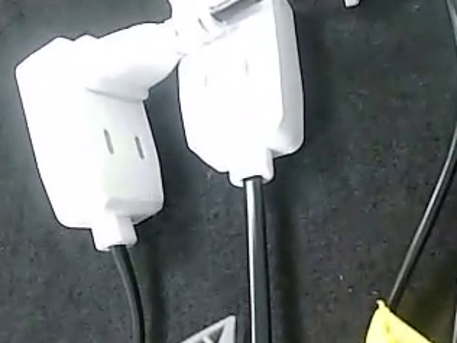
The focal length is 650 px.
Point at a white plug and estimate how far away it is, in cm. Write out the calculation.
Position in the image: (84, 86)
Edge pixels: (92, 38), (134, 223)
Span in the image = sqrt((134 - 92)^2 + (223 - 38)^2) = 190 px
Actual span: about 5.1 cm
Distance = focal length * actual span / span in the image = 650 * 5.1 / 190 = 17.4 cm
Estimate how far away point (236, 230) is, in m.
0.182
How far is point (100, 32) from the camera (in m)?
0.223
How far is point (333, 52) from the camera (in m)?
0.184
